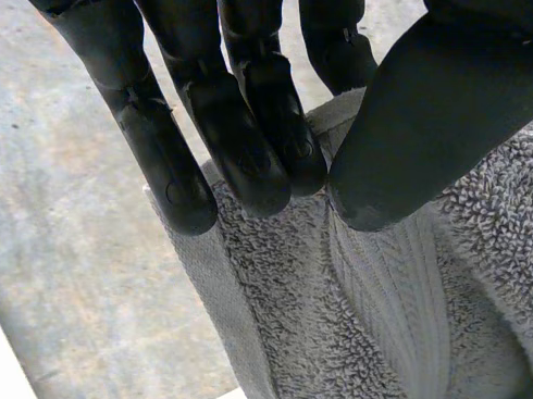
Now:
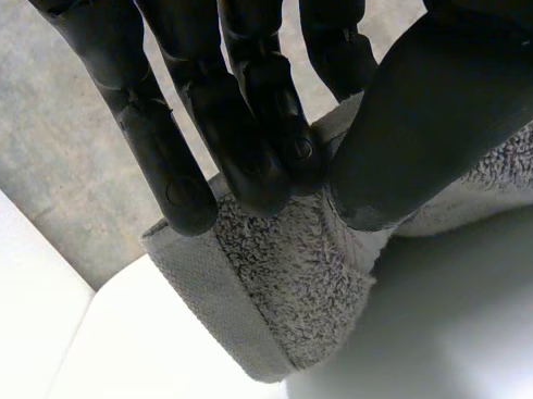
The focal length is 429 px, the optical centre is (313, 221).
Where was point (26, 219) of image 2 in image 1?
[28, 382]
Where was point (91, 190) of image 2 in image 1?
[103, 357]
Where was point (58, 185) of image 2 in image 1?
[71, 348]
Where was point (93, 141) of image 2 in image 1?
[117, 308]
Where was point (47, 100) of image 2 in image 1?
[84, 263]
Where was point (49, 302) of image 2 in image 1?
out of view
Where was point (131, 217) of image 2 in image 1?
[136, 392]
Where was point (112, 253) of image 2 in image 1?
out of view
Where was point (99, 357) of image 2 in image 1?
out of view
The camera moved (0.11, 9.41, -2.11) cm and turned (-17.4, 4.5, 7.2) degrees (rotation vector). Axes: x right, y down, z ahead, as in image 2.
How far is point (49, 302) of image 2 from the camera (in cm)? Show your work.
In image 1: out of view, so can't triangulate
Depth ≈ 53.7 cm
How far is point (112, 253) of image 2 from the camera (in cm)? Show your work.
In image 1: out of view, so can't triangulate
Depth ≈ 66.7 cm
